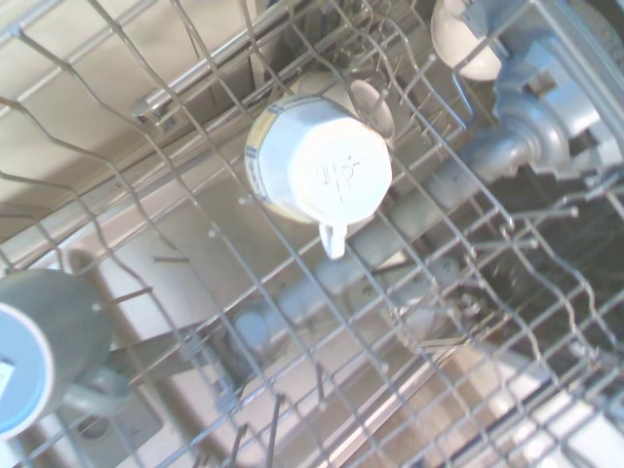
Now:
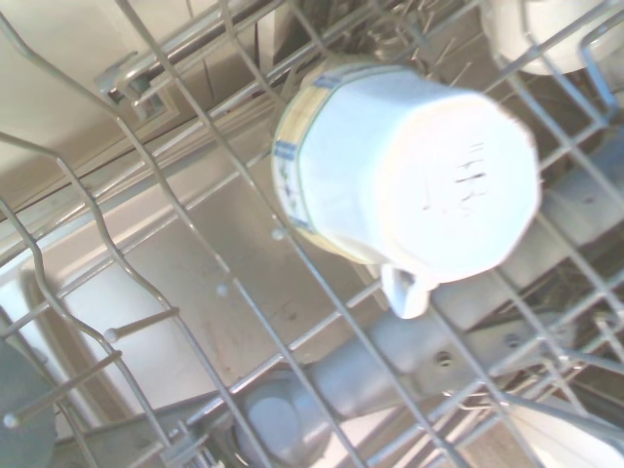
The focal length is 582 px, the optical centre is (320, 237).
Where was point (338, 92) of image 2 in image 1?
[280, 116]
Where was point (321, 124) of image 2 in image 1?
[269, 136]
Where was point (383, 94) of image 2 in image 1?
[302, 118]
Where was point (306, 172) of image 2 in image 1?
[262, 165]
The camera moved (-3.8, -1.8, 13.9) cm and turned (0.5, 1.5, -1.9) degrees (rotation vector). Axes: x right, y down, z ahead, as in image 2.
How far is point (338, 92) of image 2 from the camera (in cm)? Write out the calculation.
Match in image 1: (280, 116)
Lens distortion: small
Without the rotation = (280, 116) rotated by (-0.5, -1.5, 1.9) degrees = (269, 120)
Shift in x = 269 - 338 = -69 px
Pixels from centre = 269 - 320 = -51 px
Depth = (focal length * move right - pixels from centre * move ahead) / shift = (582 * (-3.8) - (-51) * 13.9) / (-69) = (-2211.6 - (-708.9)) / (-69) = -1502.7 / (-69) = 21.8 cm
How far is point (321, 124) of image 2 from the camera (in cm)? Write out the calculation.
Match in image 1: (269, 136)
Lens distortion: small
Without the rotation = (269, 136) rotated by (-0.5, -1.5, 1.9) degrees = (257, 139)
Shift in x = 257 - 321 = -64 px
Pixels from centre = 257 - 320 = -63 px
Depth = (focal length * move right - pixels from centre * move ahead) / shift = (582 * (-3.8) - (-63) * 13.9) / (-64) = (-2211.6 - (-875.7)) / (-64) = -1335.9 / (-64) = 20.9 cm
